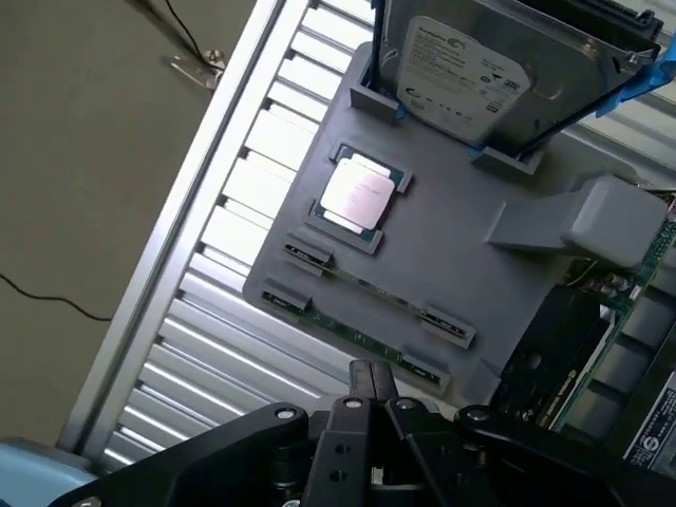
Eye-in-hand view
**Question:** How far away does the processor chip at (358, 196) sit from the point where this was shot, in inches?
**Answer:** Roughly 11.2 inches.

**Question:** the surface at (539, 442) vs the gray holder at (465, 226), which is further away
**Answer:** The gray holder at (465, 226) is further away.

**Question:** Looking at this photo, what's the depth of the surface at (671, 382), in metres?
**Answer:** I'd estimate 0.286 metres.

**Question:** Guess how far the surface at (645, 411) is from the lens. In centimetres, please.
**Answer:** 28.9 centimetres or so.

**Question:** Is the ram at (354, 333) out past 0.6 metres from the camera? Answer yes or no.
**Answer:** No.

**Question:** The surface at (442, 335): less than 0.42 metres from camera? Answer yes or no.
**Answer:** Yes.

